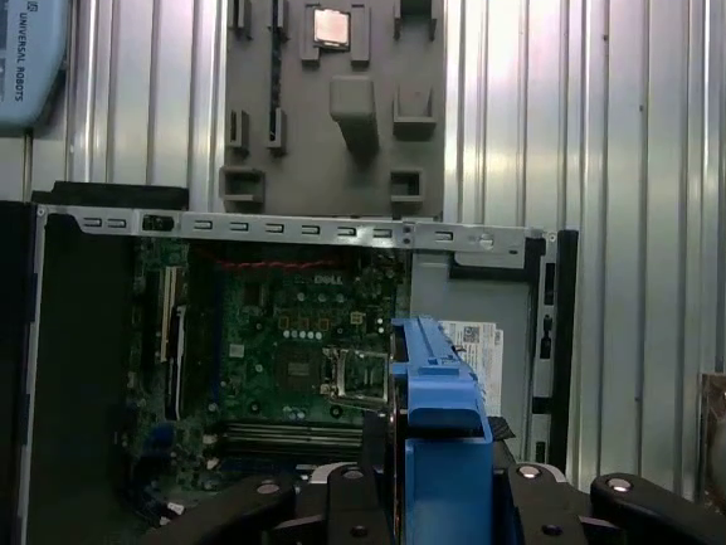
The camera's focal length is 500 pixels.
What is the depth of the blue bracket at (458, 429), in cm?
12.5
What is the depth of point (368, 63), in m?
0.473
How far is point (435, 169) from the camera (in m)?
0.479
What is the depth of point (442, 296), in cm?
32.1
